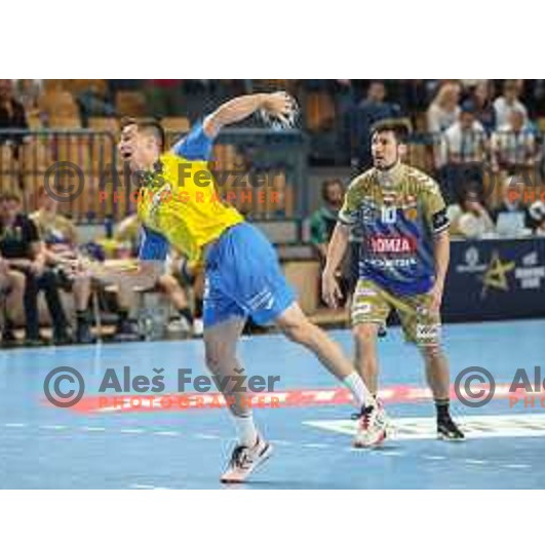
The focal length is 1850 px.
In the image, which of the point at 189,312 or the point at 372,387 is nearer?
the point at 372,387

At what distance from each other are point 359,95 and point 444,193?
2.54 meters

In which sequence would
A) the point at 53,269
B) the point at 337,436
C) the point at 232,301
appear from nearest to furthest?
the point at 232,301
the point at 337,436
the point at 53,269

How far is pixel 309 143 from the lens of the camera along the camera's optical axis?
22.7 metres

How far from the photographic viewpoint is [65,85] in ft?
72.1

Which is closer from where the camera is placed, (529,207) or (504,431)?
(504,431)

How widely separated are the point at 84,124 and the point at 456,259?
4.68 m

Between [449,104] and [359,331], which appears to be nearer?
[359,331]

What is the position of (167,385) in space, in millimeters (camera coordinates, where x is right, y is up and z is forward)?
(-872, -940, 15421)

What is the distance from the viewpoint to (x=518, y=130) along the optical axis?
23197mm

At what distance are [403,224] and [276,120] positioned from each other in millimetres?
2300

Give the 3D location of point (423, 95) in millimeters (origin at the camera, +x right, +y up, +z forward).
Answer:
(1973, 2309, 24258)

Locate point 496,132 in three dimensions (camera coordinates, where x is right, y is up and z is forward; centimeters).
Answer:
(279, 174, 2310)

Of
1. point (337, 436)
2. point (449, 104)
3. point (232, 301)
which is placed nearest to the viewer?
point (232, 301)

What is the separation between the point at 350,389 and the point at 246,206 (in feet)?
34.3

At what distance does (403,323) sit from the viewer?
12.0 m

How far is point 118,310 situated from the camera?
766 inches

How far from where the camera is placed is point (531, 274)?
68.4ft

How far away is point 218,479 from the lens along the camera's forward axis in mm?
10616

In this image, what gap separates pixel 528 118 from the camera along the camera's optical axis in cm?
2445

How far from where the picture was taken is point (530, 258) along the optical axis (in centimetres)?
2081

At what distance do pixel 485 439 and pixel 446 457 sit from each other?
2.89 ft

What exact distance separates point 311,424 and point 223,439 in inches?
36.0
